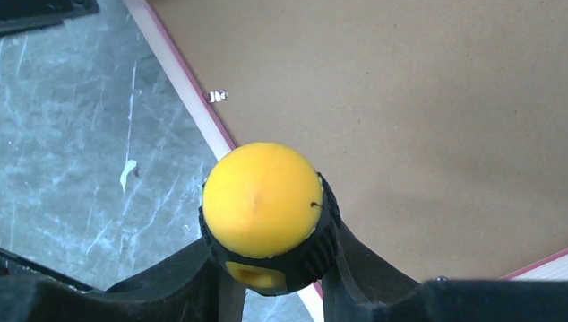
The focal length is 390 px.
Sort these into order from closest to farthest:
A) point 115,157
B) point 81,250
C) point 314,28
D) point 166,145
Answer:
point 314,28 → point 166,145 → point 115,157 → point 81,250

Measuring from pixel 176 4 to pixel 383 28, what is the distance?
0.522 feet

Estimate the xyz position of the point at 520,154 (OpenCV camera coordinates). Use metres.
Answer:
(0.140, -0.004, 0.223)

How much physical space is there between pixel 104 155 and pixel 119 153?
0.059 feet

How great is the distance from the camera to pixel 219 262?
8.8cm

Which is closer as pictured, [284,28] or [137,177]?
[284,28]

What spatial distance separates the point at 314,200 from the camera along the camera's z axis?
85mm

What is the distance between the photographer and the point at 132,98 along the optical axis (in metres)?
0.337

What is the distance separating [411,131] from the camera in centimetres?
24.4

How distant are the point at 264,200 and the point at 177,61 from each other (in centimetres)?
25.5

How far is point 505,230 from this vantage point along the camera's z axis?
230mm

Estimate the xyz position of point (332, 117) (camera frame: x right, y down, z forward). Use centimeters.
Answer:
(3.3, -2.9, 26.2)

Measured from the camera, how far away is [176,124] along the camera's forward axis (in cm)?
32.3

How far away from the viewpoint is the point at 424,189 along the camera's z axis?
9.63 inches

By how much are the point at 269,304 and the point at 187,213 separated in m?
0.300

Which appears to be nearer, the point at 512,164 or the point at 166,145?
the point at 512,164

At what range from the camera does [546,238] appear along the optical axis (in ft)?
0.735
